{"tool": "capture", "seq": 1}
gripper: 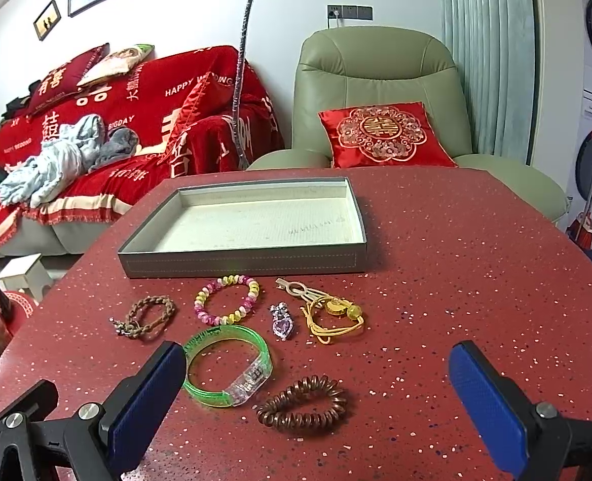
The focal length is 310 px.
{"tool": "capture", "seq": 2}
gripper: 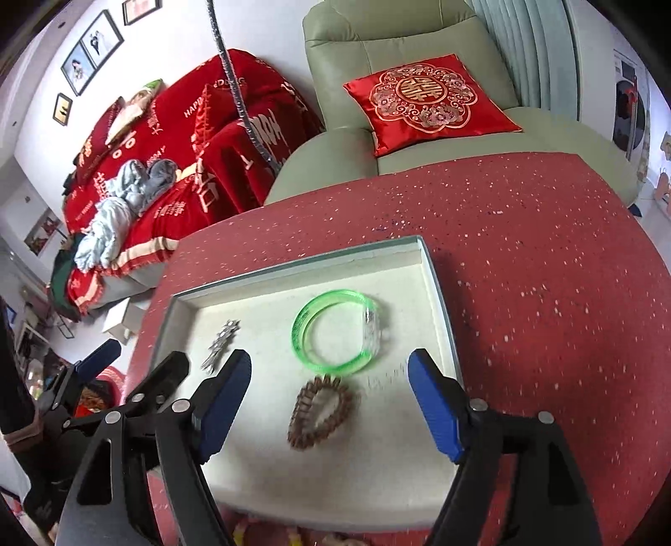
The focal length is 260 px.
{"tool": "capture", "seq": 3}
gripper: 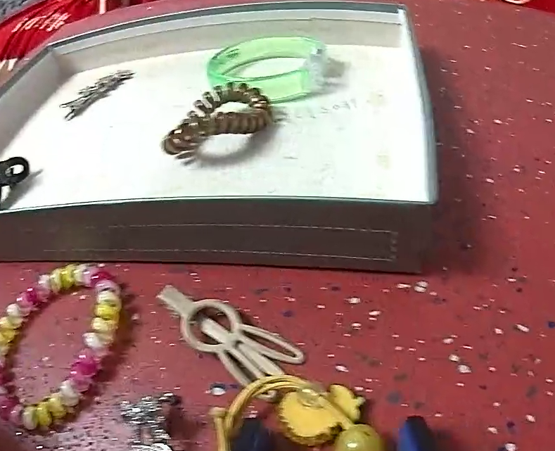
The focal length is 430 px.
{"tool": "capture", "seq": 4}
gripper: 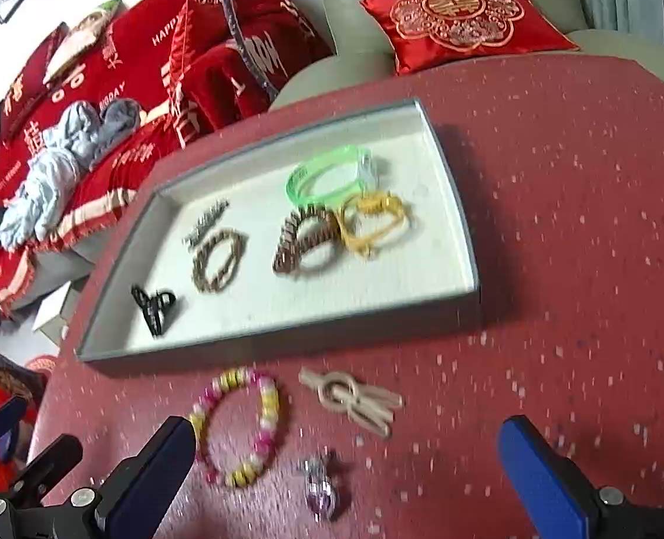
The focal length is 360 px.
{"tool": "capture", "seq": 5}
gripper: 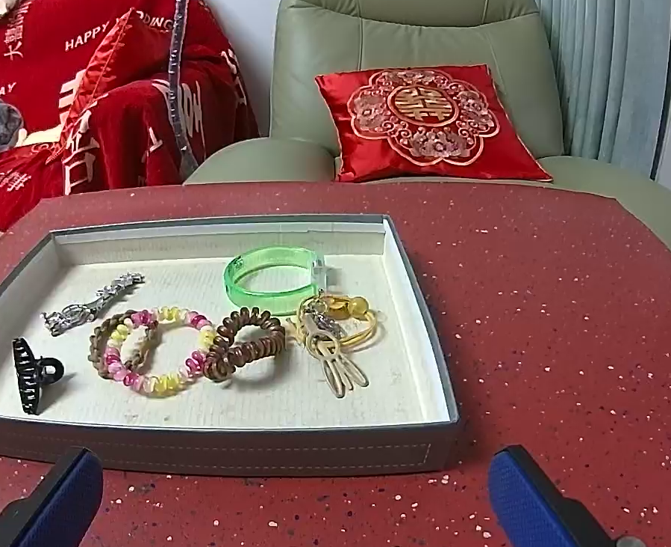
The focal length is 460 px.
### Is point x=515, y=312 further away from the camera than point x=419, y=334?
Yes.

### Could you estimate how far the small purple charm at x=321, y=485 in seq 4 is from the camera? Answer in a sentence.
Its depth is about 5.6 inches.

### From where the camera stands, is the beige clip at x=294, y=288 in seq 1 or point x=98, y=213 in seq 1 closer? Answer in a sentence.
The beige clip at x=294, y=288 in seq 1 is nearer.

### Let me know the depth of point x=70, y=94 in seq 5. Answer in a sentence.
That's 48.3 inches.

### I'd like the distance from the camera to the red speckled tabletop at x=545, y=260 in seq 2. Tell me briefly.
Roughly 7.1 inches.

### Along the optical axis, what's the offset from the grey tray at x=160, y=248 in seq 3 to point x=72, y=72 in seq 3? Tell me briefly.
Around 6.9 inches, I think.

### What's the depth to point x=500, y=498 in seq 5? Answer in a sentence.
That's 3.7 inches.

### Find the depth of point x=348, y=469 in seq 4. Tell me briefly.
Looks like 6.0 inches.

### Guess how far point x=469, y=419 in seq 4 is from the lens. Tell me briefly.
Somewhere near 5.8 inches.

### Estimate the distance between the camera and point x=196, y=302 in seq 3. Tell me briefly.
5.9 inches or so.

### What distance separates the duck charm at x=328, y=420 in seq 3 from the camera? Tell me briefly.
About 4.5 inches.

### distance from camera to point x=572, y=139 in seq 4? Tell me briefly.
About 9.6 inches.

